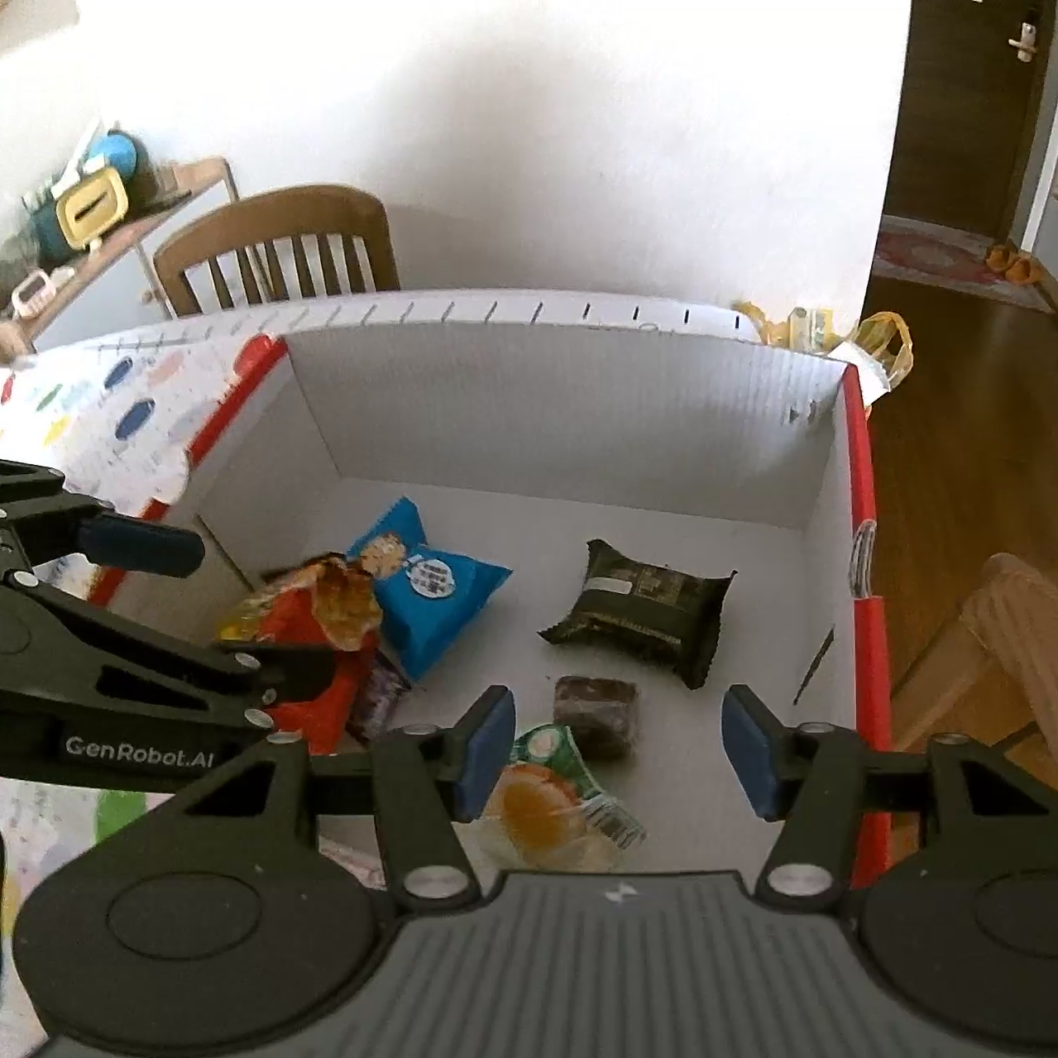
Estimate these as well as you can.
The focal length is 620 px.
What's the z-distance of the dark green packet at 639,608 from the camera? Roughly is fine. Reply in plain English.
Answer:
I'd estimate 0.26 meters.
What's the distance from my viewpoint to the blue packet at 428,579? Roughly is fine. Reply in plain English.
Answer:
Approximately 0.26 meters.
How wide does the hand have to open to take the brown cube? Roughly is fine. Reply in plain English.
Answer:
0.03 meters
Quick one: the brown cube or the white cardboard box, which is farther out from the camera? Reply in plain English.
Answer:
The white cardboard box is farther.
